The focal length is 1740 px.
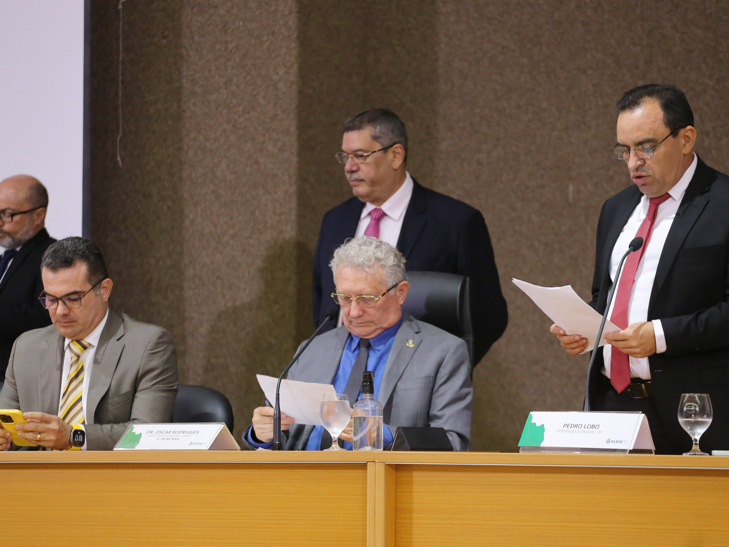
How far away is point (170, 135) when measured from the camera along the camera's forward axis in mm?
7959

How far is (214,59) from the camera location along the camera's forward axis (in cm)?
788

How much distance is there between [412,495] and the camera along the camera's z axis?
3.18 metres

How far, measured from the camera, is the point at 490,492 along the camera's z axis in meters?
3.09

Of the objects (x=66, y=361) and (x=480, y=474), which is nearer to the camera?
(x=480, y=474)

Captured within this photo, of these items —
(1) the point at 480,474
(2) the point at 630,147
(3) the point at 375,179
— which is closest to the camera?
(1) the point at 480,474

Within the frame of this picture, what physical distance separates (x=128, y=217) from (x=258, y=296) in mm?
756

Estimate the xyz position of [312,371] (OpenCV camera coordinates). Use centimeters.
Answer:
(-15, 28, 494)

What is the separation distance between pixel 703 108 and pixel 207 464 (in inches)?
176

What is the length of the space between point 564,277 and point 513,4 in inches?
50.9

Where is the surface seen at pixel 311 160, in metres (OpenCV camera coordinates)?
(-0.24, -0.51, 7.81)

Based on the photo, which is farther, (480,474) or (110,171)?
(110,171)

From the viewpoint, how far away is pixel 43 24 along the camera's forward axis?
744 centimetres

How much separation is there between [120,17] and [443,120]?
62.4 inches

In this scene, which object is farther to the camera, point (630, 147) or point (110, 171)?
point (110, 171)

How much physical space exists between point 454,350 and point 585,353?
2642mm

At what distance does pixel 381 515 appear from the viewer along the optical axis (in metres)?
3.08

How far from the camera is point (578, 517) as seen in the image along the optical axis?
118 inches

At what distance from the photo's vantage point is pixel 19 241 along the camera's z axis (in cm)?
661

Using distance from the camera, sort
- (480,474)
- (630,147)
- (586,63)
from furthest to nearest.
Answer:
(586,63)
(630,147)
(480,474)

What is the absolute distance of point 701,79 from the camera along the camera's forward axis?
7.36m

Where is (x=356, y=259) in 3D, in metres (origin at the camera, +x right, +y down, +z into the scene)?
(-0.02, -0.04, 4.77)

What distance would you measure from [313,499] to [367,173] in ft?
10.1
